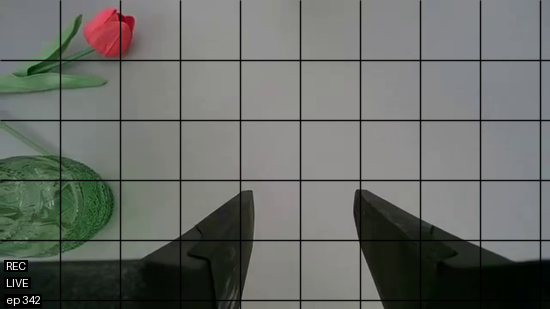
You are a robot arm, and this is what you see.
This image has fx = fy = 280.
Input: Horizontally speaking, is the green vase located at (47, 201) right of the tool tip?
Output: No
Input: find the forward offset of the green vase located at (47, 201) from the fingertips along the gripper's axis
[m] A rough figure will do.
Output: 0.06 meters
